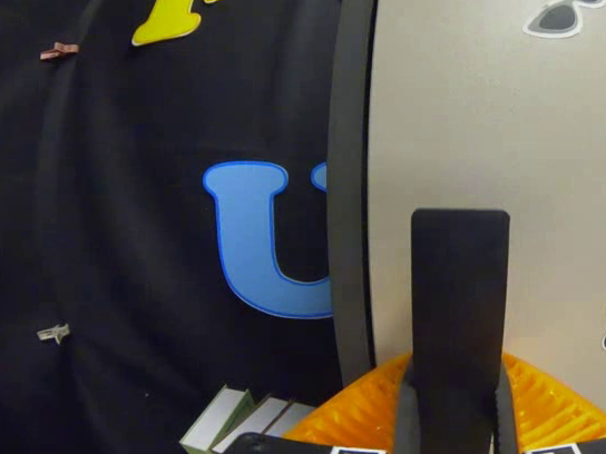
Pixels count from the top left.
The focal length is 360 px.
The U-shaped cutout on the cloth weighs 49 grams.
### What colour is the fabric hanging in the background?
The fabric is black.

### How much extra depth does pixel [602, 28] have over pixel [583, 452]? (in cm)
3.5

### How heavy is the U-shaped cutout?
49 grams

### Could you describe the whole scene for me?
A dark cloth decorated with colourful cutout letters and small clips hangs on the left, with what look like books below it. A pale panel with a dark edge fills the right side. In front of it are a black upright piece and ribbed orange parts that seem to belong to the gripper.

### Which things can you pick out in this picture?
Dark cloth, cutout letters, small clips, books, a pale panel, gripper parts

